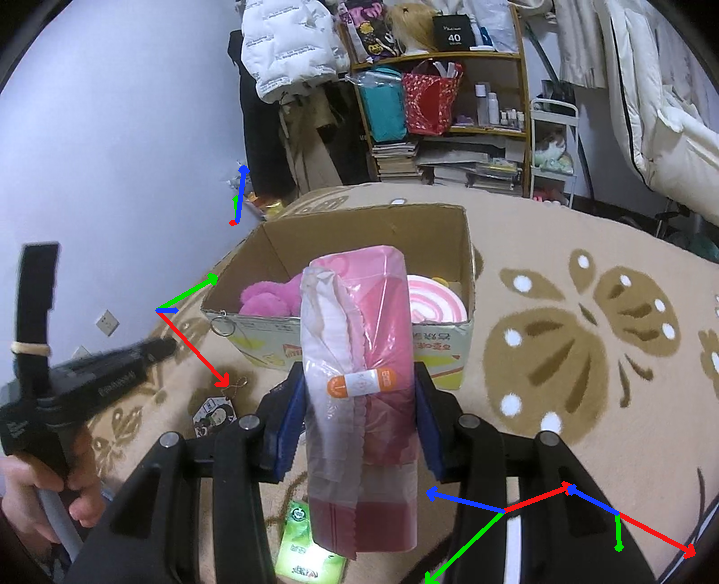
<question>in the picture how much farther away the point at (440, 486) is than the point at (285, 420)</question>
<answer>4.2 in</answer>
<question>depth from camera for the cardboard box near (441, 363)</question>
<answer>8.2 in</answer>
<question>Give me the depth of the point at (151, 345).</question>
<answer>7.2 in</answer>
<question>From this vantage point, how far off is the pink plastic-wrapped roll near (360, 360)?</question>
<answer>4.1 in</answer>
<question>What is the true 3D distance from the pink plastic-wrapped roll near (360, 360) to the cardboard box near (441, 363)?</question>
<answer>4.9 in</answer>
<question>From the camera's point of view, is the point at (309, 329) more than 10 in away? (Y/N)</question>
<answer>N</answer>
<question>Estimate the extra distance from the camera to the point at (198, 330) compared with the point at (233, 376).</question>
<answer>3.5 in</answer>
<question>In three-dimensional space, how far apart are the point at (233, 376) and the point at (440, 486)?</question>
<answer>10.5 in</answer>
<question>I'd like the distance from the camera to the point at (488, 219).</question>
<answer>16.7 in</answer>
